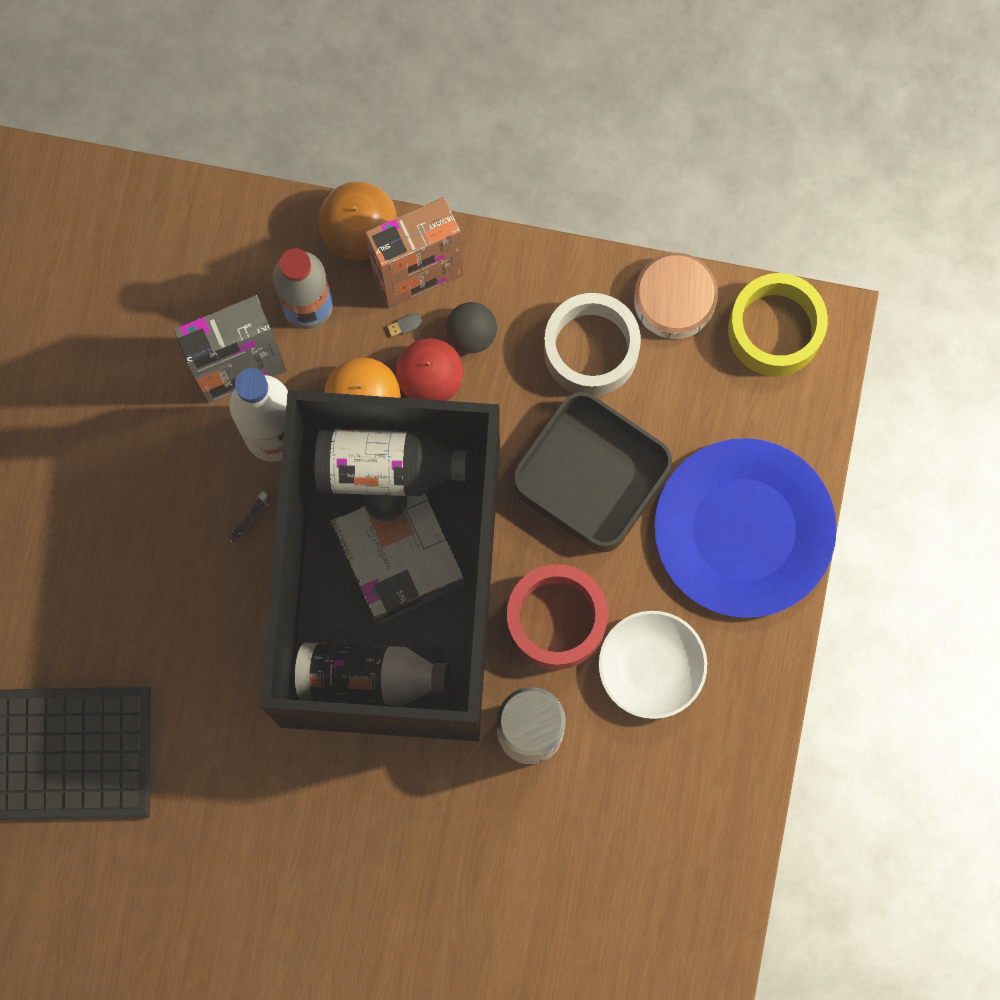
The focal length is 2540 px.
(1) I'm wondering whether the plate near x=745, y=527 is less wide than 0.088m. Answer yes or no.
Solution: no
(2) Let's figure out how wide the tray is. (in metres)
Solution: 0.13m
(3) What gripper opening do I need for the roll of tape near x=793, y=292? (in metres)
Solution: 0.10m
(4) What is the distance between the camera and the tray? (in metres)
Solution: 2.60m
